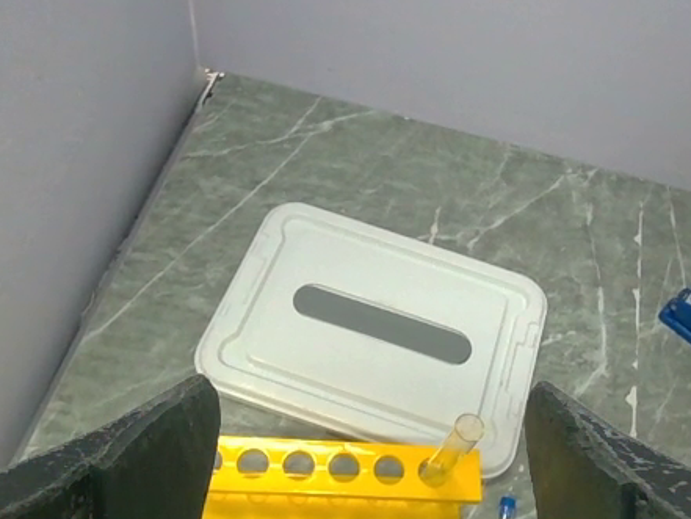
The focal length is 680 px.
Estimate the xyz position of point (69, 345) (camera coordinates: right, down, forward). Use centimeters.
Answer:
(-25.0, 8.0, 63.3)

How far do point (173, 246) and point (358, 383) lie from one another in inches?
9.07

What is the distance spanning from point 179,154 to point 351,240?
0.213 metres

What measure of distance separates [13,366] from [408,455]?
32.9 centimetres

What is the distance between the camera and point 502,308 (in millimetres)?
644

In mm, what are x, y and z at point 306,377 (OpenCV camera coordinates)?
(-33, 103, 590)

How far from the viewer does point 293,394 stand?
581mm

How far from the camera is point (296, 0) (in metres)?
0.721

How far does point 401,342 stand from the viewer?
2.013 ft

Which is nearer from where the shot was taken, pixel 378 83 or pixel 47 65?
pixel 47 65

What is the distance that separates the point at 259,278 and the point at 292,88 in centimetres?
27.2

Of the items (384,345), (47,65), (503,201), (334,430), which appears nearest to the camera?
(47,65)

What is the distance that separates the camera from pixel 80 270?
0.636 metres

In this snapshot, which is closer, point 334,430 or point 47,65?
point 47,65

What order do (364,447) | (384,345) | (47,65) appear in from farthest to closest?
(384,345), (47,65), (364,447)

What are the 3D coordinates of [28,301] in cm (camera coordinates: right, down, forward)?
(-25.4, 3.5, 56.3)

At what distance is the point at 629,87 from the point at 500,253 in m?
0.216

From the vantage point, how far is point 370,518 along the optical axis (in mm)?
523

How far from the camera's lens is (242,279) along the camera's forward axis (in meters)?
0.642

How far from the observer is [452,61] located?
28.60 inches

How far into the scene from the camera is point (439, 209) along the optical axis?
0.724 meters

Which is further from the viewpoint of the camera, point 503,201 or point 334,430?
point 503,201

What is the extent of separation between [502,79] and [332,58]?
18.6cm
